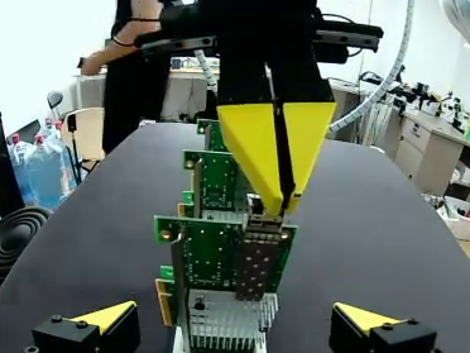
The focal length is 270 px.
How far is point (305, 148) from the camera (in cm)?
9.9
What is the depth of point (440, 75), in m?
2.124
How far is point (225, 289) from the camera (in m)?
0.136
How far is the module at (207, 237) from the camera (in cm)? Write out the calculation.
Actual size ≈ 6.4 cm
Edges: (154, 225), (287, 257)
Apparent size = sqrt((287 - 154)^2 + (257 - 225)^2) = 137 px
Distance from the camera = focal length * actual size / apparent size = 270 * 6.4 / 137 = 12.6 cm
